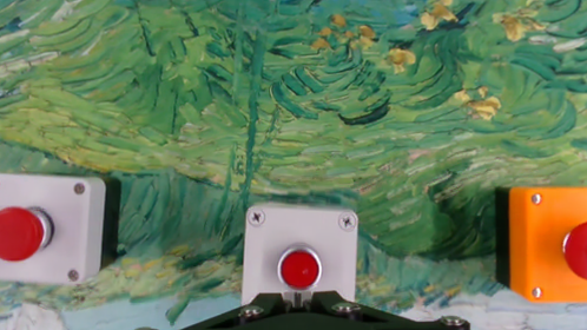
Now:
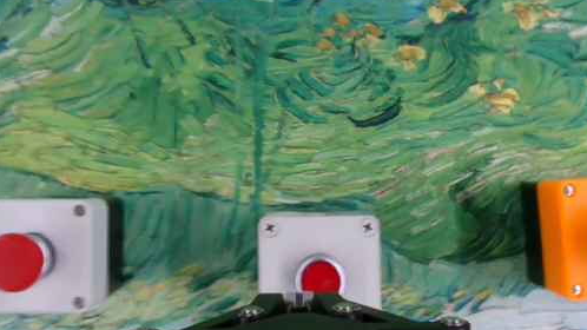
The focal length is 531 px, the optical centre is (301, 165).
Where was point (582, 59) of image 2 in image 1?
[564, 72]
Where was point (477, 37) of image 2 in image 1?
[466, 45]
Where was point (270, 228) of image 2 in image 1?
[257, 217]
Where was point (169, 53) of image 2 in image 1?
[172, 43]
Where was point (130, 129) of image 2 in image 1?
[131, 113]
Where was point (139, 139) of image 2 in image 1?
[139, 123]
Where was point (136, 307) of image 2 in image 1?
[126, 282]
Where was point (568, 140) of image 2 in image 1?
[545, 150]
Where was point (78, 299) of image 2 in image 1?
[73, 272]
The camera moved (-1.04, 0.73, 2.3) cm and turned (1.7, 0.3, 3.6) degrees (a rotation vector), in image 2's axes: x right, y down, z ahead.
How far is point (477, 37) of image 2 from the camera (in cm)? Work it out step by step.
Same point in image 1: (466, 45)
Lens distortion: small
Corrected for the turn = (466, 45) rotated by (-1.7, -0.3, -3.6) degrees = (455, 52)
Parallax in x = 455 - 477 = -22 px
Pixels from centre = 455 - 301 = 154 px
Depth = (focal length * move right - pixels from centre * move ahead) / parallax = (531 * (-1.04) - 154 * 2.3) / (-22) = (-552.24 - 354.2) / (-22) = -906.44 / (-22) = 41.2 cm
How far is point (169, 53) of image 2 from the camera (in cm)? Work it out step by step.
Same point in image 1: (172, 43)
Lens distortion: small
Corrected for the turn = (172, 43) rotated by (-1.7, -0.3, -3.6) degrees = (163, 68)
Parallax in y = 68 - 53 = 15 px
Pixels from centre = 68 - 165 = -97 px
Depth = (focal length * move down - pixels from centre * move ahead) / parallax = (531 * 0.73 - (-97) * 2.3) / 15 = (387.63 - (-223.1)) / 15 = 610.73 / 15 = 40.7 cm
